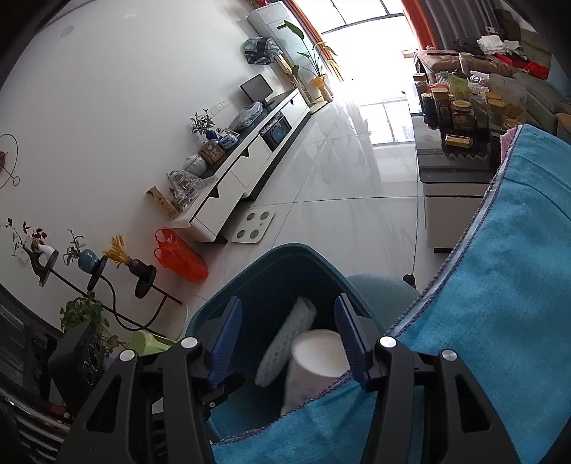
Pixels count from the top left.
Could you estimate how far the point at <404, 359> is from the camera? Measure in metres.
It's roughly 0.062 metres from the lens.
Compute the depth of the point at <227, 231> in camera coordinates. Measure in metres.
I'd estimate 1.645 metres.
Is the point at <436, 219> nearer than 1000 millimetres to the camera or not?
Yes
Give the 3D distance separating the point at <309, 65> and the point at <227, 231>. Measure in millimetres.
~2438 millimetres
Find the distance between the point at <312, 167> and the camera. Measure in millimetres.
It's 1618 millimetres away.
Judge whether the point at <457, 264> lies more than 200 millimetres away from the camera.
No
